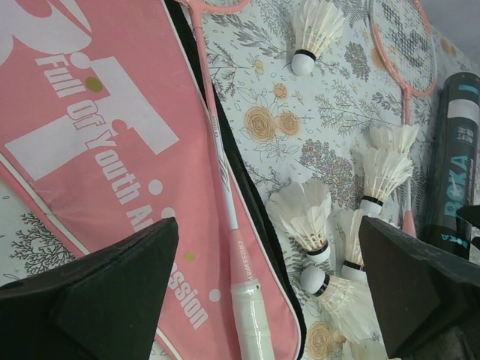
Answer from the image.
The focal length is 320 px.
- With respect to the TCP, which is closer, the black zip or the white racket handle at (248, 304)?
- The white racket handle.
- distance from fingertips to the white shuttlecock at (319, 18)?
- 30.7 cm.
